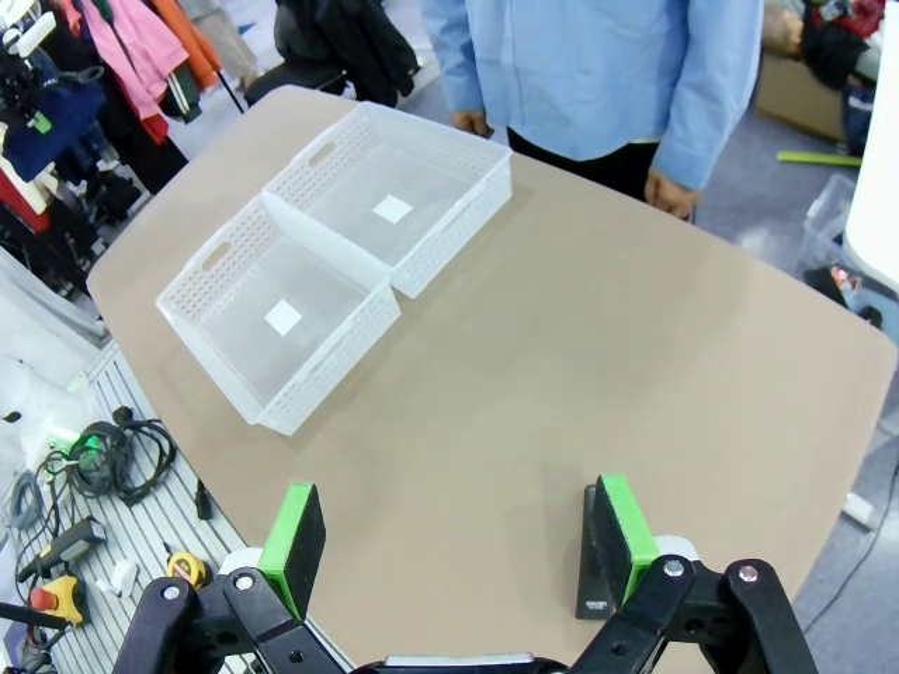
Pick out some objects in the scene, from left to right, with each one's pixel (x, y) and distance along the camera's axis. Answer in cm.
- coiled black cable: [99, 464]; 76.4 cm
- pink garment: [142, 51]; 141.3 cm
- yellow tape measure: [184, 565]; 61.0 cm
- orange garment: [202, 61]; 162.9 cm
- white plastic basket: [277, 309]; 64.7 cm
- black jacket: [358, 37]; 193.2 cm
- white plastic basket: [410, 191]; 68.7 cm
- cardboard box: [788, 93]; 158.0 cm
- clear plastic bin: [826, 218]; 142.0 cm
- black jacket: [832, 51]; 128.1 cm

